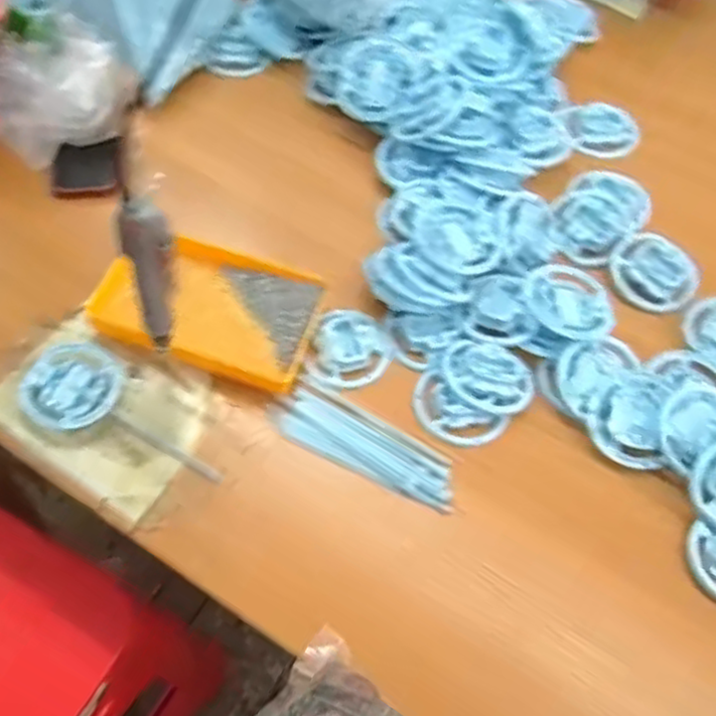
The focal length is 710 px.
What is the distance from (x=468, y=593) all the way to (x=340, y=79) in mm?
668

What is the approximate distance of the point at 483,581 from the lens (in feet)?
2.514

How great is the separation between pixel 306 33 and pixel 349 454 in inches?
26.44

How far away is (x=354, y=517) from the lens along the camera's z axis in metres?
0.806

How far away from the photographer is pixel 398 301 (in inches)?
32.78

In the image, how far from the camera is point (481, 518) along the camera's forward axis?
0.788 meters

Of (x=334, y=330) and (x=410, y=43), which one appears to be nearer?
(x=334, y=330)

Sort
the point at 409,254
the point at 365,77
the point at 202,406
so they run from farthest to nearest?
the point at 365,77
the point at 409,254
the point at 202,406

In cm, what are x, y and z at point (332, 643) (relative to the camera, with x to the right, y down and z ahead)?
(-2.1, 24.1, 57.3)

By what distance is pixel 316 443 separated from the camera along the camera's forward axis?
0.746m

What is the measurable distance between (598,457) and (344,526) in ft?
0.931

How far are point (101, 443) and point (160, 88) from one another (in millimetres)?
508

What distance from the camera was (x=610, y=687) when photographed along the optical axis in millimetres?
672

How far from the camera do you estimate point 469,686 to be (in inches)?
28.57

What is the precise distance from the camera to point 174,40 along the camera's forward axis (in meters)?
1.007

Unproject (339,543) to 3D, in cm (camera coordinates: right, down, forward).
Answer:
(-2.2, 21.6, 80.2)

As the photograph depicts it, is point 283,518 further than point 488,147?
No

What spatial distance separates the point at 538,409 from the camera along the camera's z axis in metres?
0.809

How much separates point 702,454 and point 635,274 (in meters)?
0.243

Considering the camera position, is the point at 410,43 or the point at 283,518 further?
the point at 410,43

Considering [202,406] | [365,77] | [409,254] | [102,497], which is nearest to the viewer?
[102,497]

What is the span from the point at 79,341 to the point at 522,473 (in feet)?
1.694

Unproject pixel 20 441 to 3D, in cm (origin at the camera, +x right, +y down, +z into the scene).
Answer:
(-36.3, 9.0, 72.0)
